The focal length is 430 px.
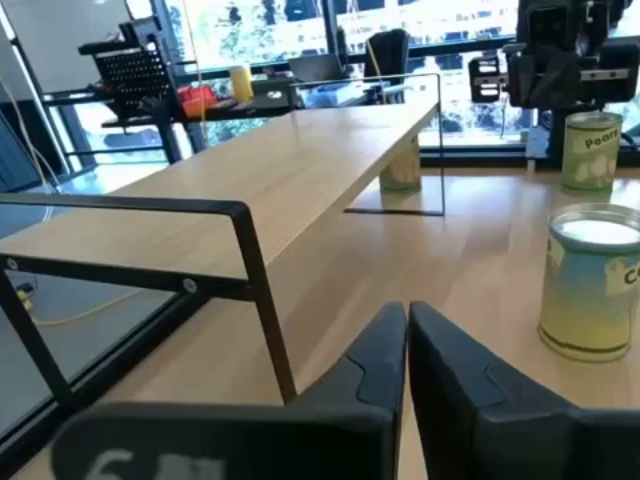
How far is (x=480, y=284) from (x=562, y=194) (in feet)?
0.859

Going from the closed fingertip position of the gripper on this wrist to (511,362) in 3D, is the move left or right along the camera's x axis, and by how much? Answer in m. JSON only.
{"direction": "right", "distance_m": 0.123}

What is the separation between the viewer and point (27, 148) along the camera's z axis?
300.8 centimetres

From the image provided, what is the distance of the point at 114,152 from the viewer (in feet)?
10.955

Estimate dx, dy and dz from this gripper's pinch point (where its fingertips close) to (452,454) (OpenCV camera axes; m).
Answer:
(0.000, 0.015, -0.040)

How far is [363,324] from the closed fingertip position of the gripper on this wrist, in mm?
284

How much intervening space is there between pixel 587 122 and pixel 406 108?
0.798ft

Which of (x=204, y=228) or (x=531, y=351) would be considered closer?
(x=204, y=228)

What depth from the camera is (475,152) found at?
74.8 cm

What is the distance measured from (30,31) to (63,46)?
0.683ft

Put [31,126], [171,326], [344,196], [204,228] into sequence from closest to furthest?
1. [204,228]
2. [344,196]
3. [171,326]
4. [31,126]

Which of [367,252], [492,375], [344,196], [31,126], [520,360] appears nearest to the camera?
[492,375]

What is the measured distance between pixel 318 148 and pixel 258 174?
6.9cm

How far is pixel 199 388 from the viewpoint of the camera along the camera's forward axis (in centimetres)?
34.8

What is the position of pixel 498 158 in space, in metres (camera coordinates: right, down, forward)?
(0.303, -0.140, 0.707)

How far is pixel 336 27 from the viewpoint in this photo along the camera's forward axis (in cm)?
228.3

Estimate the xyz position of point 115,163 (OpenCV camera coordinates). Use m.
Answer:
(-1.513, -0.571, 3.371)

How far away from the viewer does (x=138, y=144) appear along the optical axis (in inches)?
131.78

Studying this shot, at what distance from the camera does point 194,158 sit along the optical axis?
41.2 centimetres

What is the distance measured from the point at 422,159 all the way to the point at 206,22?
7.963ft

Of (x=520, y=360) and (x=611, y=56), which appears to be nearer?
(x=520, y=360)

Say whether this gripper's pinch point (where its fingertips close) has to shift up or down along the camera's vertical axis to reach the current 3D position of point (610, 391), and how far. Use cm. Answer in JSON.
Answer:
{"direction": "down", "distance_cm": 8.3}

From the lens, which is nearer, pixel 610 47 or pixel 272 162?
pixel 272 162

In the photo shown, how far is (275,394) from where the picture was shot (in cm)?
32.8

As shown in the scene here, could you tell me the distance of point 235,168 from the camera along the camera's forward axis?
356 mm

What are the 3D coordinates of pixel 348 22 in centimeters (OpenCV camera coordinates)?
(15.3, -113.6, 224.6)

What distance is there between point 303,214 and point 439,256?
265mm
